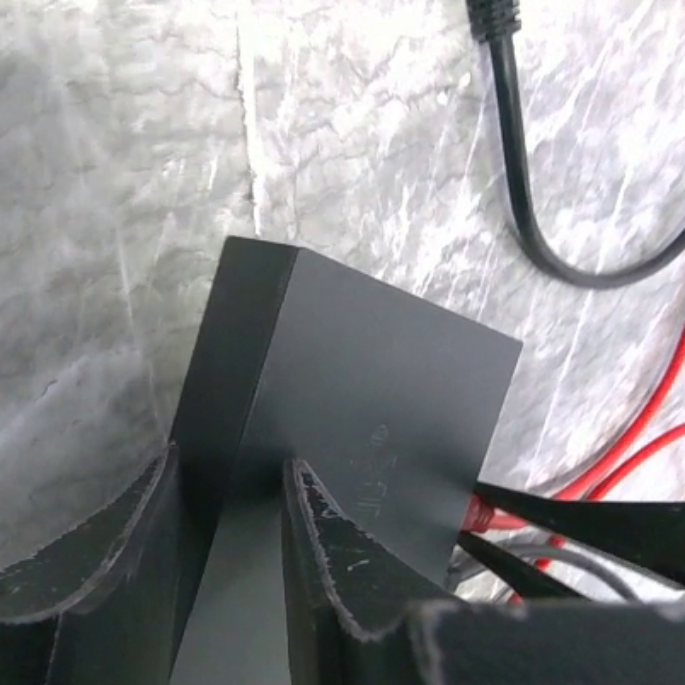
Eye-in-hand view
How far left or right of the fingertips is the connector at 488,11 in mm? Reply in plain English.
The lateral move that lines the hand up with the connector at 488,11 is 66 millimeters right.
If we only count the gripper's forward direction, how far is the connector at 488,11 from the fingertips in mm? Reply in plain English.
Only counting the approach direction, the connector at 488,11 is forward of the fingertip plane by 116 millimeters.
